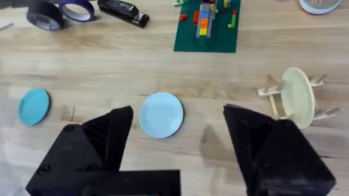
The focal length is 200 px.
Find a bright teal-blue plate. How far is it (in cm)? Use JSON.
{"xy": [33, 106], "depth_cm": 61.2}
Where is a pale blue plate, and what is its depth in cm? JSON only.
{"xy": [161, 113], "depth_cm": 49.3}
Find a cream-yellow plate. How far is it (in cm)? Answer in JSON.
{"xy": [299, 97], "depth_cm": 35.8}
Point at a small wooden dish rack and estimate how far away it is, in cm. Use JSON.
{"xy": [276, 95], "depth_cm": 43.6}
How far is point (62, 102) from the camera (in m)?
0.592
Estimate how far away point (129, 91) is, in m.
0.541
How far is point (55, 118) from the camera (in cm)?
58.2
